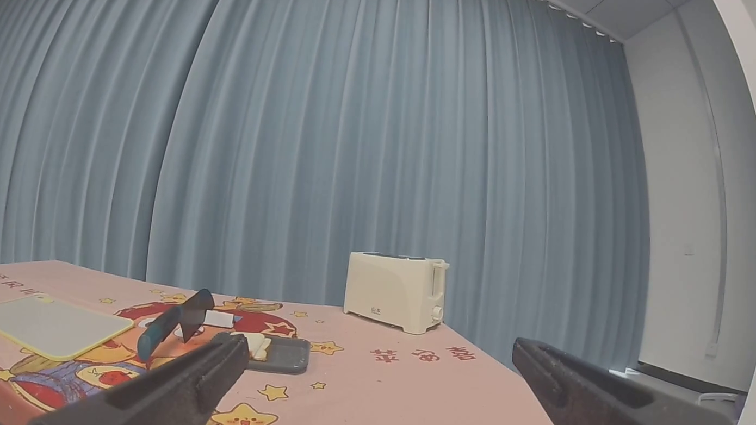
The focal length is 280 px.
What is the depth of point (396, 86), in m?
1.397
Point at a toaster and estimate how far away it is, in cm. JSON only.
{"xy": [399, 291], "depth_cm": 60.7}
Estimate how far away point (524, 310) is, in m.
1.426
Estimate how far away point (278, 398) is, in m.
0.280
